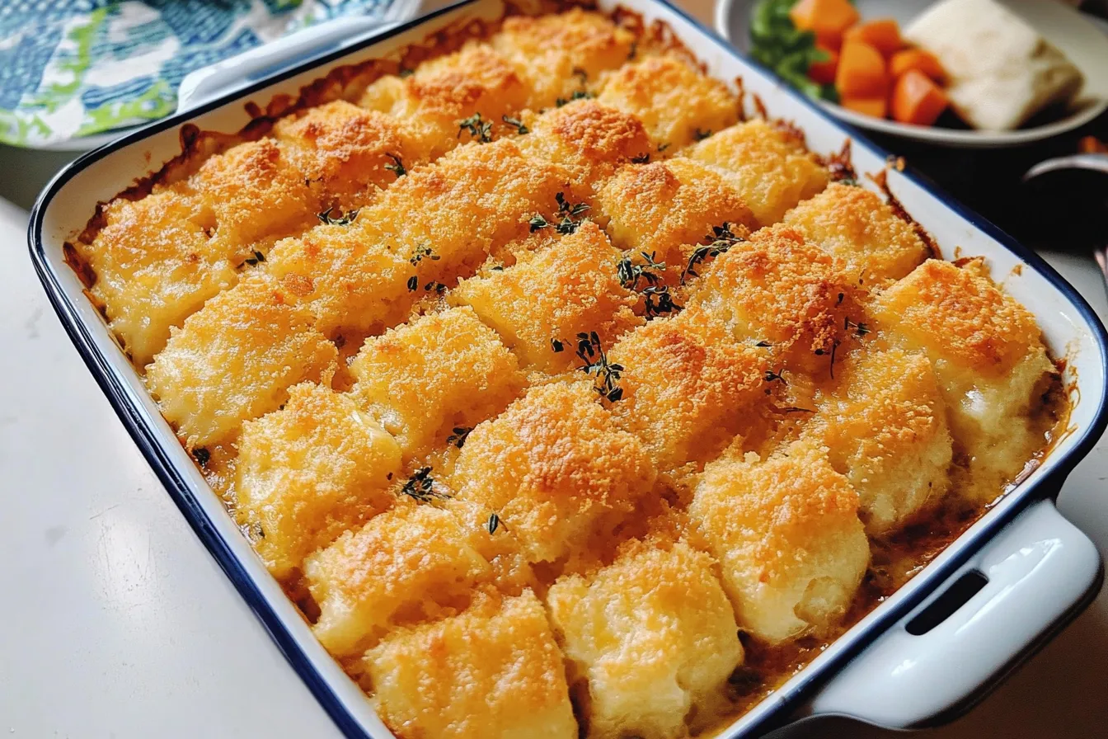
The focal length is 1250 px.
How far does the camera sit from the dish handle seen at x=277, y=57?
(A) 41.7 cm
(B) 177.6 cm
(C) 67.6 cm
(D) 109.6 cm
(A)
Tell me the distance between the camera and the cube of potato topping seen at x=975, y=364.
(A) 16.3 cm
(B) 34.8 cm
(B)
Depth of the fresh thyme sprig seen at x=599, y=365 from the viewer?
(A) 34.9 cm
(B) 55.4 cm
(A)
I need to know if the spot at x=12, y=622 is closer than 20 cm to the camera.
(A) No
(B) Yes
(A)
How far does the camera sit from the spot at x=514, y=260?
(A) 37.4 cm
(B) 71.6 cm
(A)
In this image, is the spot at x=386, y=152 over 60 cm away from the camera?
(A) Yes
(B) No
(B)
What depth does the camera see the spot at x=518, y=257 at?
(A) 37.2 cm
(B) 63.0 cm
(A)
